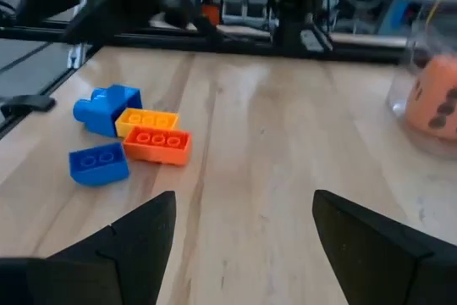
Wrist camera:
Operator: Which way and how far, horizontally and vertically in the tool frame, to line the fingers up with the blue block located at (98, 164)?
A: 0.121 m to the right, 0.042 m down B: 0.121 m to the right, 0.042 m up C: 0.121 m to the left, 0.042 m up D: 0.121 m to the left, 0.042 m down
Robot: D
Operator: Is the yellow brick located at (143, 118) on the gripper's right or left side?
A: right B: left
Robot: B
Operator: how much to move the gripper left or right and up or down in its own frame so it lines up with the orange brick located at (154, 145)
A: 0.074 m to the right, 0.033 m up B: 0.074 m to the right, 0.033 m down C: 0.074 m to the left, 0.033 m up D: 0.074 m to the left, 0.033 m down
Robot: D
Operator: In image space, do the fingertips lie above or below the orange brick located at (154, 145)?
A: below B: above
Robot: A
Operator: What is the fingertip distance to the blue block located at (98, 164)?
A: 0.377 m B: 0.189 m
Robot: B
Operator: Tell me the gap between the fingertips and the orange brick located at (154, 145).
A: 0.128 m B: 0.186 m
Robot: B
